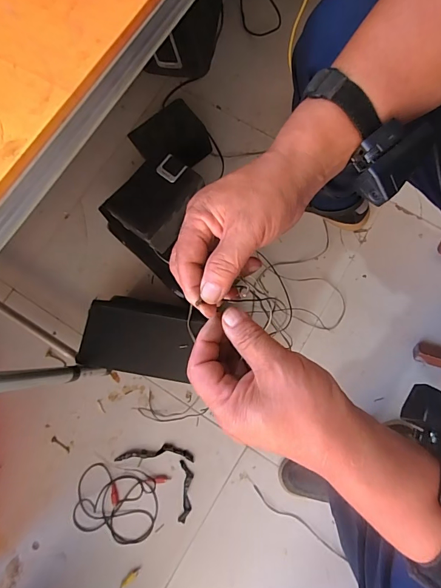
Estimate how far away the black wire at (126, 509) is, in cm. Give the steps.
Edge pixels: (76, 490), (158, 514)
Real size: about 16.2 cm
Size in the image = sqrt((158 - 76)^2 + (514 - 490)^2) = 85 px
Focal length: about 360 px
Depth = focal length * real size / size in the image = 360 * 16.2 / 85 = 68.6 cm
